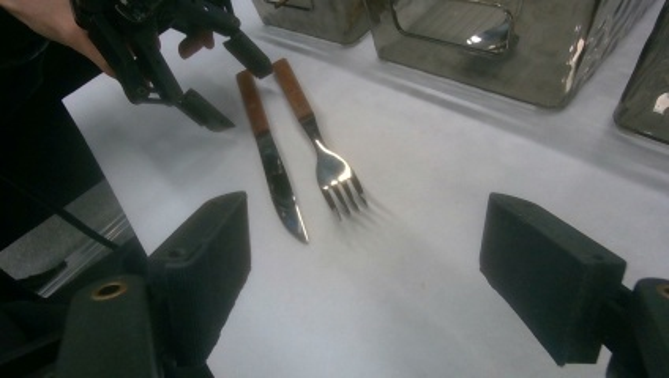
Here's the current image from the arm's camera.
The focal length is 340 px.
The z-distance from the camera to the knife located at [272, 166] is 9.7 inches.
In this image, the depth of pixel [601, 27] is roughly 6.9 inches.
Measured from the camera, pixel [328, 95] is 11.1 inches away.
From the viewpoint of this photo, pixel [38, 222] is 49.0 inches away.
